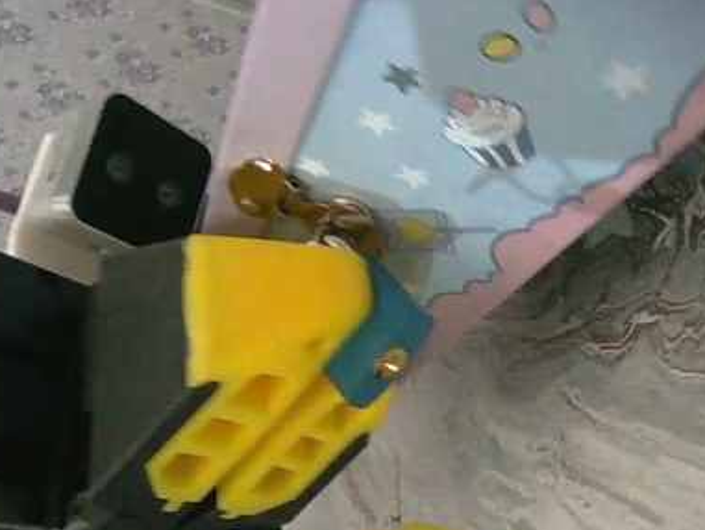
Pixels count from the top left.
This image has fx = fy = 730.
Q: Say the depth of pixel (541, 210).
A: 14.3 cm.
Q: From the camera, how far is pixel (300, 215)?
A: 16.5 cm.
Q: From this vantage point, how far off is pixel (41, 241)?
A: 20.8 cm.
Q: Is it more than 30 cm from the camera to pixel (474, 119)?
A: Nope.
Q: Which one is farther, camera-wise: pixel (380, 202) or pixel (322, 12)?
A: Pixel (380, 202).
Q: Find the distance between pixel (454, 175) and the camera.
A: 14.3 cm.
